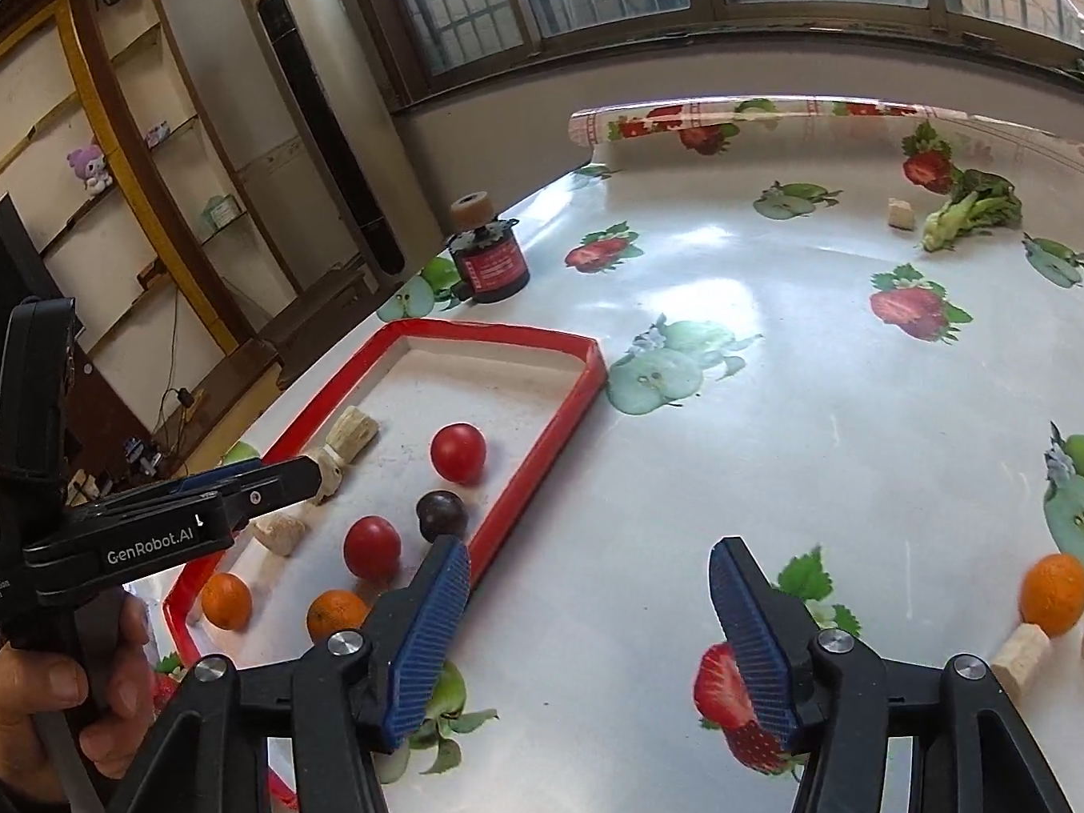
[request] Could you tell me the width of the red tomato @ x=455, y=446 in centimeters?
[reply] I'd put it at 3.1 cm.
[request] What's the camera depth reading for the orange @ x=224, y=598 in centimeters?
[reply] I'd say 22.5 cm.
